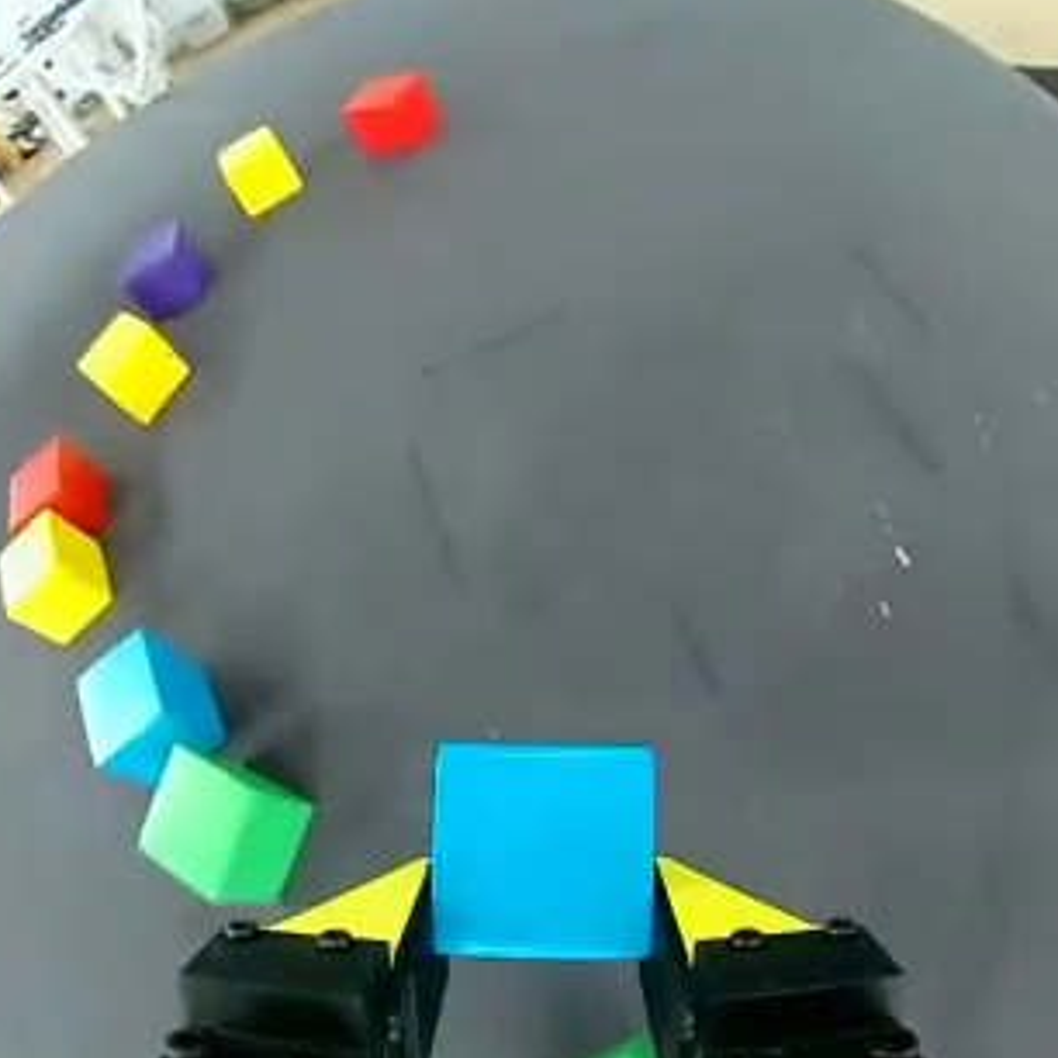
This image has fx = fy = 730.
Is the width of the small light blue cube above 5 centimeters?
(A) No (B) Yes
A
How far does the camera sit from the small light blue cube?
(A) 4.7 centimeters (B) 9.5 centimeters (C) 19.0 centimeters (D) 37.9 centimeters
B
